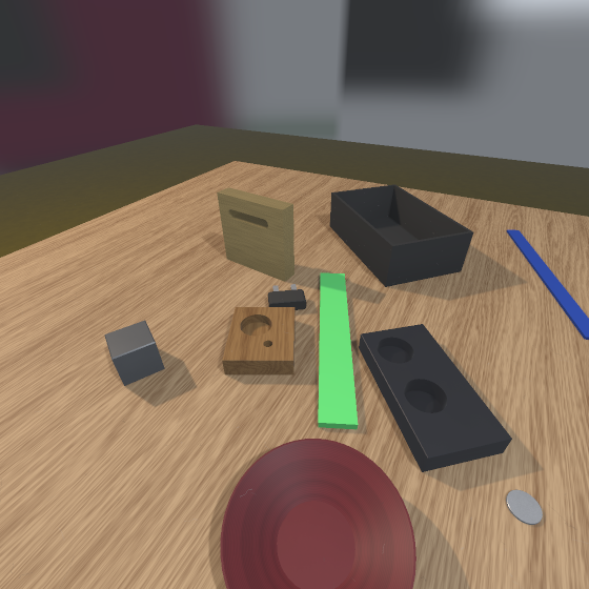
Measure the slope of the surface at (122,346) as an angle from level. 0°
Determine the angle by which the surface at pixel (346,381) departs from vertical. 90°
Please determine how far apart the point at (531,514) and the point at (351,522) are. 118 mm
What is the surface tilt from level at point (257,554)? 39°
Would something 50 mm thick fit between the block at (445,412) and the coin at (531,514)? no
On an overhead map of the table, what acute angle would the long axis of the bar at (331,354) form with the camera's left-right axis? 86°
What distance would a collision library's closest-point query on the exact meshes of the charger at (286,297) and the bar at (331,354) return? 16 mm
